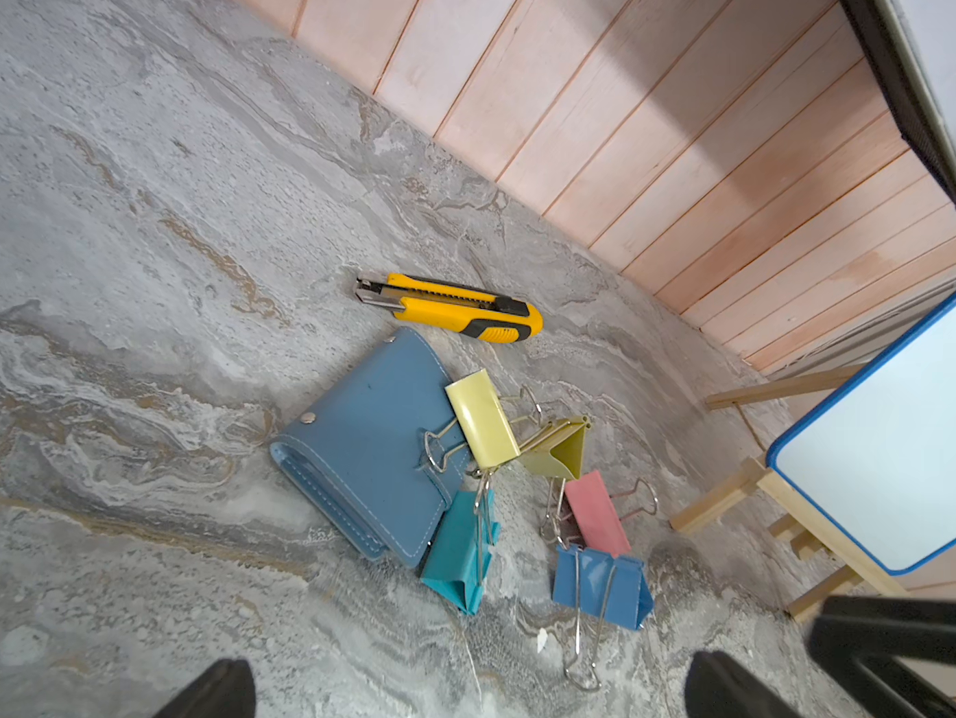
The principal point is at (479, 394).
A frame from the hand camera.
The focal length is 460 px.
Query: from the fingertips to the teal folded-metal binder clip, what's the x, y, z offset in millimeters? axes are x right, y up, z forward.
Result: (-9, -19, 118)
Query: Give the wallet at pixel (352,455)'s location relative to the fingertip point as (x, y, z) in millimeters; axes follow the camera with x right, y up, z forward.
Result: (-52, 31, 105)
